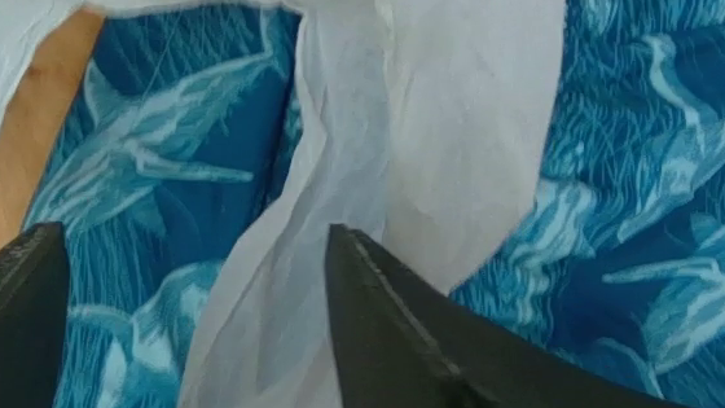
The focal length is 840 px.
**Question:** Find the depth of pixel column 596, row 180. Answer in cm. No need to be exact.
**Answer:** 27 centimetres.

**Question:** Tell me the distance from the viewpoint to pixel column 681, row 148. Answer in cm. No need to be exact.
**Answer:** 28 centimetres.

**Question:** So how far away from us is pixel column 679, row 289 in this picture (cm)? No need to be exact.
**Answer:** 31 centimetres.

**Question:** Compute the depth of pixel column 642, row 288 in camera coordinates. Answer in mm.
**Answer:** 310 millimetres.

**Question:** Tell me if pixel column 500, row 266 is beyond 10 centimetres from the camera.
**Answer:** Yep.

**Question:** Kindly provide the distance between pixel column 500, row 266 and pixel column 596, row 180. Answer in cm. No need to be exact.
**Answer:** 4 centimetres.

